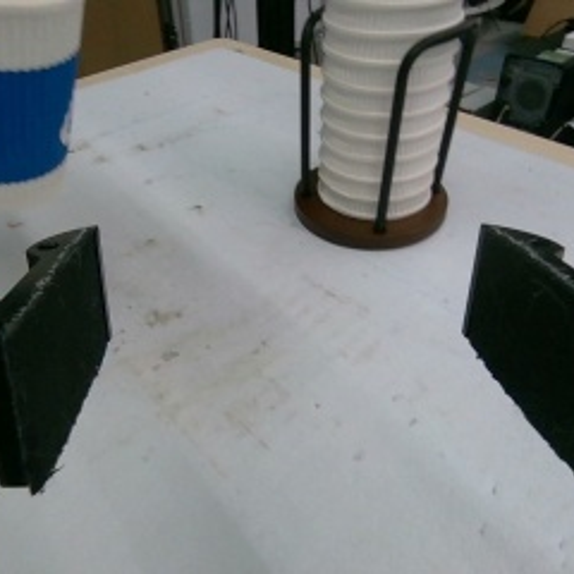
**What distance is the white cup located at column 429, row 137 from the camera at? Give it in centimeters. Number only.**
31.5

